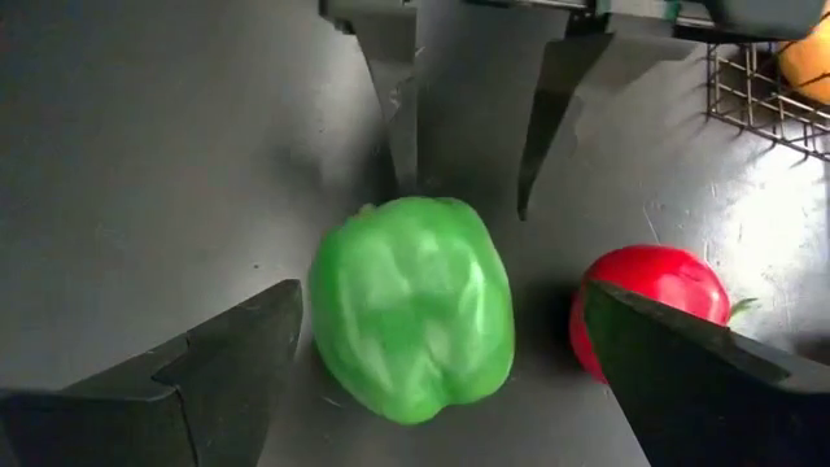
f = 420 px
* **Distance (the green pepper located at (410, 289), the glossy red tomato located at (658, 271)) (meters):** 0.108
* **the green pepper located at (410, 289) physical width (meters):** 0.070
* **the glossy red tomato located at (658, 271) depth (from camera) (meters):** 0.174
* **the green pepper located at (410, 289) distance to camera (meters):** 0.139
